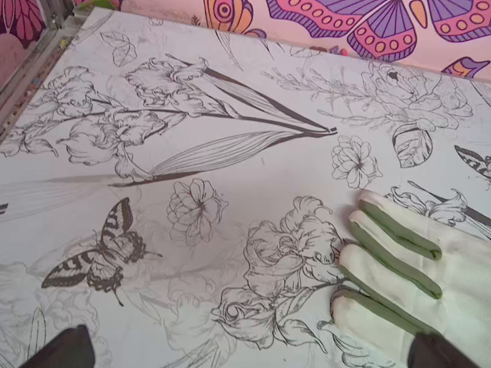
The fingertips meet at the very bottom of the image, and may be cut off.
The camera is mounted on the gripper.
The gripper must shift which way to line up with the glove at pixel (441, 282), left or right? Right
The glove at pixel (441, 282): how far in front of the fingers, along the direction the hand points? 148 mm
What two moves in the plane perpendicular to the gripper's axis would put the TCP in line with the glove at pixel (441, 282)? 158 mm right, 127 mm down
